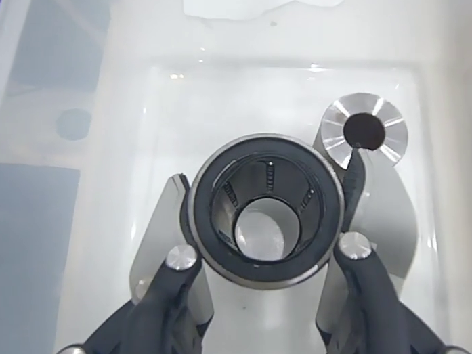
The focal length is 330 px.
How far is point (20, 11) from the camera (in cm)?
10.3
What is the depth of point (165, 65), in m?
0.20
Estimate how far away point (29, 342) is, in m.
0.11
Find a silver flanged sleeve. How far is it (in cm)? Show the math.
Location: (365, 133)
Edges: (318, 134), (406, 125)
Size in the image = √((406 - 318)² + (134 - 125)²) = 88 px
Real size ≈ 3.9 cm
Depth = focal length · real size / size in the image = 330 · 3.9 / 88 = 14.6 cm
